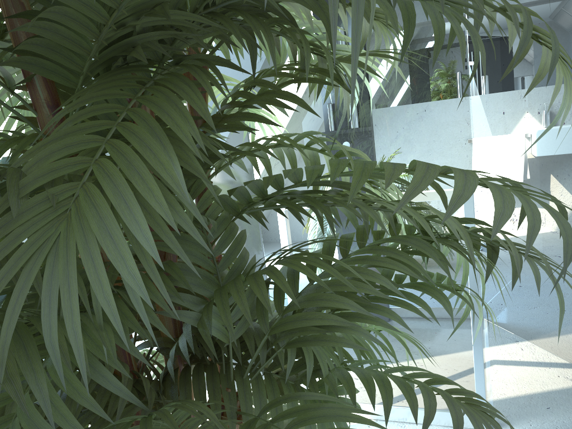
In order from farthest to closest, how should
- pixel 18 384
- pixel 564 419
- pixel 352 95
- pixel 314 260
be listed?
pixel 564 419 → pixel 314 260 → pixel 18 384 → pixel 352 95

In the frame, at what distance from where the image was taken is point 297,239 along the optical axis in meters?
1.83

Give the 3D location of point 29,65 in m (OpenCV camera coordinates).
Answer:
(-0.21, -0.12, 0.41)

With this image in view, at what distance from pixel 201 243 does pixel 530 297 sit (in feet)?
7.33

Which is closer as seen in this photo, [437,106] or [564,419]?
[437,106]

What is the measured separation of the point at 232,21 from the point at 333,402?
43 centimetres

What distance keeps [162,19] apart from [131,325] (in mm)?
277

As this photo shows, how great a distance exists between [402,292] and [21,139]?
453mm

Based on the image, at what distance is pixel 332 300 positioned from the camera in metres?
0.53

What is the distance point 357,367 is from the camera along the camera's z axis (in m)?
0.57

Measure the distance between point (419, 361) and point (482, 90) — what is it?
1.34 metres

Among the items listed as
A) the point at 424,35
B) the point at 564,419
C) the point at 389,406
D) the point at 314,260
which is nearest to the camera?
the point at 314,260

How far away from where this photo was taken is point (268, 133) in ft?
5.86

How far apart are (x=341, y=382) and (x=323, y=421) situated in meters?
0.11

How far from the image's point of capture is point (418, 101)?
1589mm

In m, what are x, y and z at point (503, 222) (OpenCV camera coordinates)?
(0.13, 0.00, 0.30)

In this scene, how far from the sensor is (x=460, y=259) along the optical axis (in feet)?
2.43

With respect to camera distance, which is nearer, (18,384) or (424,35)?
(18,384)

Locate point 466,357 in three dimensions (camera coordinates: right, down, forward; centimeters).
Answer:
(61, 49, 169)

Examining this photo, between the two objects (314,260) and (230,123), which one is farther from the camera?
(230,123)

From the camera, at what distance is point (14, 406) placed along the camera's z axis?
1.63ft

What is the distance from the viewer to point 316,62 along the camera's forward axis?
68 centimetres

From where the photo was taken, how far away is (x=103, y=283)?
0.96ft
